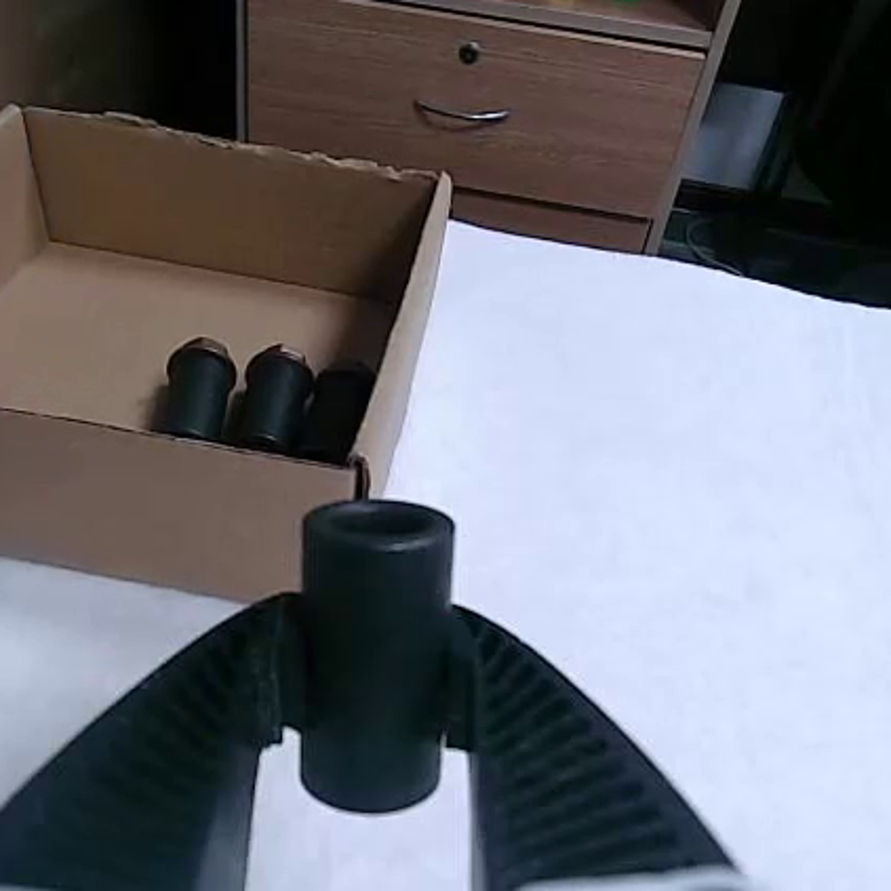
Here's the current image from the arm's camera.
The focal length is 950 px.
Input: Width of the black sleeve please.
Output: A grasp on the black sleeve requires a jaw opening of about 0.020 m.
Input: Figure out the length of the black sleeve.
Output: Taking its longest dimension, the black sleeve measures about 0.042 m.
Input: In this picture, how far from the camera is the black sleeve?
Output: The black sleeve lies at roughly 0.119 m from the camera.
